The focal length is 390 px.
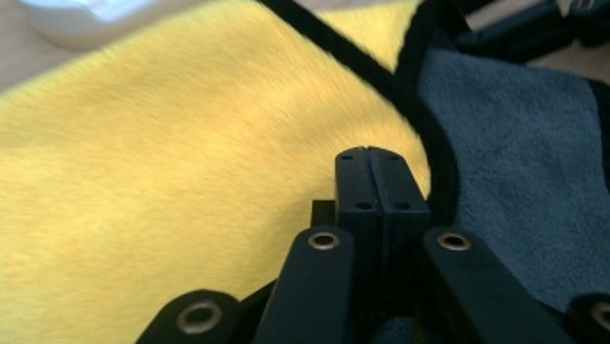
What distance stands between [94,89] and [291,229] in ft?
0.303

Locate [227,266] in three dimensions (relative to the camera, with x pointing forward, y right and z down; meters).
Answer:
(0.115, -0.022, 0.028)

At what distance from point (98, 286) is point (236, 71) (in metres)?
0.088

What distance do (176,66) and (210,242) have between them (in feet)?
0.222

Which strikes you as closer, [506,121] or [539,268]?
[539,268]

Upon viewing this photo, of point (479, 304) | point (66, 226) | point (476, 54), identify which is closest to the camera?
point (479, 304)

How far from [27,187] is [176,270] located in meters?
0.063

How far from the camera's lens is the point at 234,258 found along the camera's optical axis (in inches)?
4.61

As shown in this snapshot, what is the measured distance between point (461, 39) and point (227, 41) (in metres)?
0.098

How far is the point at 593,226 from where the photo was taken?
0.126 meters

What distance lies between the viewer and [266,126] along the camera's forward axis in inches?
5.88

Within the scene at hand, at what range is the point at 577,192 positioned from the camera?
0.132 m

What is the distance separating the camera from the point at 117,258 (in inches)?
5.14

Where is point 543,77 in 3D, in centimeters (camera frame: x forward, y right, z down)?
(14.8, 9.7, -3.9)

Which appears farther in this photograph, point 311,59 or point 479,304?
point 311,59

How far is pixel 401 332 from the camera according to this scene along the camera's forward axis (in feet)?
0.283

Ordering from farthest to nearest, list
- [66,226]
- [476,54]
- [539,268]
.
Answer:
[476,54]
[66,226]
[539,268]

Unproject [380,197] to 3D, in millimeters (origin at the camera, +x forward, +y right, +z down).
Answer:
(84, 17, 6)

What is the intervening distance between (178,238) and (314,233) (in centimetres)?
7.4

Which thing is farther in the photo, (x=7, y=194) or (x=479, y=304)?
(x=7, y=194)

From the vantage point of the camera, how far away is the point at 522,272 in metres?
0.106

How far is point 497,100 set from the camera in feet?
0.486

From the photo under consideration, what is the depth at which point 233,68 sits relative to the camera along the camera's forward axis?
15.1cm
